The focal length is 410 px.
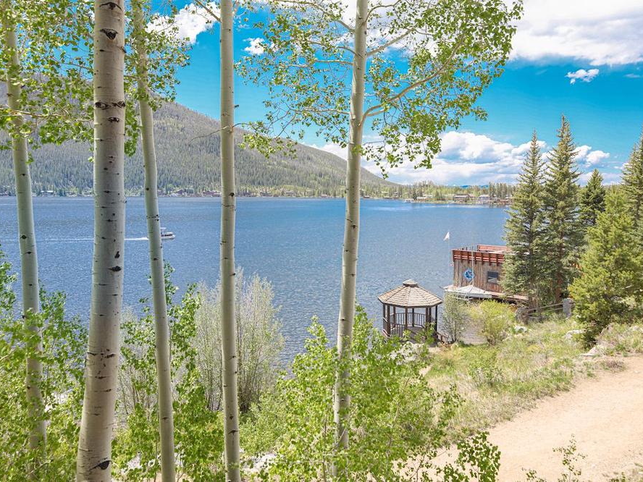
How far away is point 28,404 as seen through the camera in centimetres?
375

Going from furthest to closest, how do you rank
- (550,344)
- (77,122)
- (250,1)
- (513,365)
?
1. (550,344)
2. (513,365)
3. (250,1)
4. (77,122)

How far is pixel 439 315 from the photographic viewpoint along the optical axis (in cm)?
2935

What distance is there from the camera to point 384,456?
4.02 metres

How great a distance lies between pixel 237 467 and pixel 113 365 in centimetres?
277

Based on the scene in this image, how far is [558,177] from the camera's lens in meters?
25.4

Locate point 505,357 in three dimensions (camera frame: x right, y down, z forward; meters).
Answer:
(7.28, 4.62, 16.07)

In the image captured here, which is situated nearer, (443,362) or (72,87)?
(72,87)

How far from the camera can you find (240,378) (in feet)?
54.1

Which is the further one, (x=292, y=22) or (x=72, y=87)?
(x=292, y=22)

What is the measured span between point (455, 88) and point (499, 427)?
26.3 feet

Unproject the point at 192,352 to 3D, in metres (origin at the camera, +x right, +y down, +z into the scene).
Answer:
(-1.80, 1.56, 5.87)

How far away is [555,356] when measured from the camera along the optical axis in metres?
14.4

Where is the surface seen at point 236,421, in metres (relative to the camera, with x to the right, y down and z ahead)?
(-1.05, 2.23, 5.15)

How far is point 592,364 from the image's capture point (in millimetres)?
12050

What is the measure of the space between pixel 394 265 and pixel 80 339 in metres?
41.1

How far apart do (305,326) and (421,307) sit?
7678 millimetres

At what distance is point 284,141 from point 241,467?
14.4ft

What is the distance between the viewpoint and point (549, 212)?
83.3 feet

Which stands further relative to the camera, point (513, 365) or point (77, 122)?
point (513, 365)

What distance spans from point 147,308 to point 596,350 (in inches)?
545

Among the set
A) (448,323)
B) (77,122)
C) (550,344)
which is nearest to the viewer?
(77,122)

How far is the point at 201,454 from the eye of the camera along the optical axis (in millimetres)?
5230
